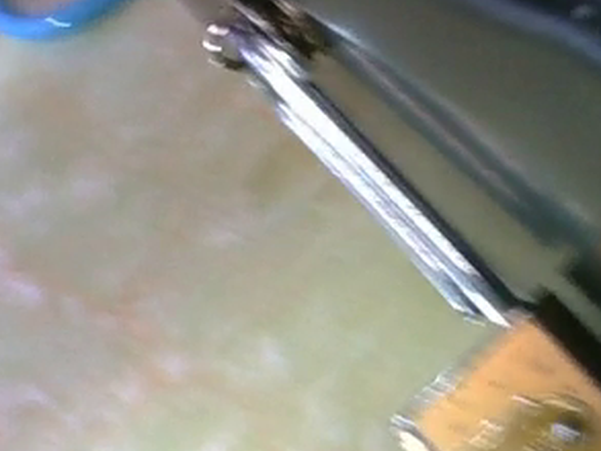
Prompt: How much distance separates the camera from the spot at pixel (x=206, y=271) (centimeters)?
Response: 17.2 centimeters

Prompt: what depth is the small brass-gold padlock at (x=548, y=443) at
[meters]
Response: 0.087 meters

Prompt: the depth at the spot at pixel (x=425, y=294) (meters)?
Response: 0.137 meters

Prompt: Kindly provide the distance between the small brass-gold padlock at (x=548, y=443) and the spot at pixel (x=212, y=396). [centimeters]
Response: 7.9 centimeters

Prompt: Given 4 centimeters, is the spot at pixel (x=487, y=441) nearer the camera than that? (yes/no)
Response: no

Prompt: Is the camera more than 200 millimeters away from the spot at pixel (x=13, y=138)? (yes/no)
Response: yes

